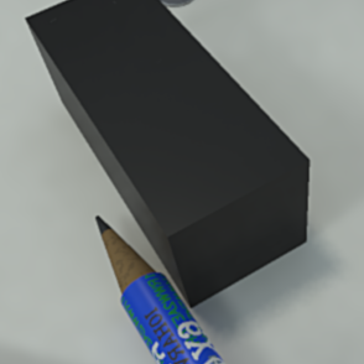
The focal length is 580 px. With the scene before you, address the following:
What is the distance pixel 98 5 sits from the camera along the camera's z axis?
0.831ft

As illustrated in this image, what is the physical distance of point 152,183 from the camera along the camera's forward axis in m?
0.19

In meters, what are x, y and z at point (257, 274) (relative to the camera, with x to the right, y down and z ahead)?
(0.029, 0.035, 0.219)

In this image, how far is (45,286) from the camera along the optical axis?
0.23 meters

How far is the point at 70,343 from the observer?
8.39 inches

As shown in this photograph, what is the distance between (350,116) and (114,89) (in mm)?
109

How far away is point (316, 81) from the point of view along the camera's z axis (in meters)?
0.28

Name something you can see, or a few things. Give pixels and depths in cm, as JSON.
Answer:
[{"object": "marker", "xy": [176, 339], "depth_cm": 18.7}, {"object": "block", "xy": [175, 137], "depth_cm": 20.0}]

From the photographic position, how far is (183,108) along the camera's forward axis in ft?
0.68

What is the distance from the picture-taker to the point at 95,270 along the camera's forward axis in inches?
9.09

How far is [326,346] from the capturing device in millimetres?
197

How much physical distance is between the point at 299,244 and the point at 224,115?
0.06 m

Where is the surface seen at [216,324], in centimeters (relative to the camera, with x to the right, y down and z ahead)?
(1.2, 5.2, 20.8)
